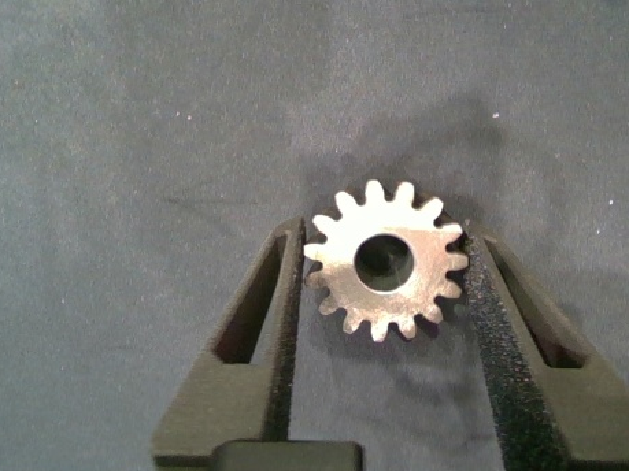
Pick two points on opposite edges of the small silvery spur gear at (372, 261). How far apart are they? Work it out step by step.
Real span ≈ 3.9 cm
Edges: (321, 264), (466, 257)
Span in pixels = √((466 − 321)² + (264 − 257)²) = 145 px
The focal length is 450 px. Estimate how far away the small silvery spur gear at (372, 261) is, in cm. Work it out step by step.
Distance from the camera = focal length × real span / span in pixels = 450 × 3.9 / 145 = 12.1 cm
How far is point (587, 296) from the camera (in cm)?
13.7
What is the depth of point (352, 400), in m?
0.147
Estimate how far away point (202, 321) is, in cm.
14.4
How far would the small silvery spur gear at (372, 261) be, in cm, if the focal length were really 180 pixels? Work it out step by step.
Distance from the camera = focal length × real span / span in pixels = 180 × 3.9 / 145 = 4.8 cm
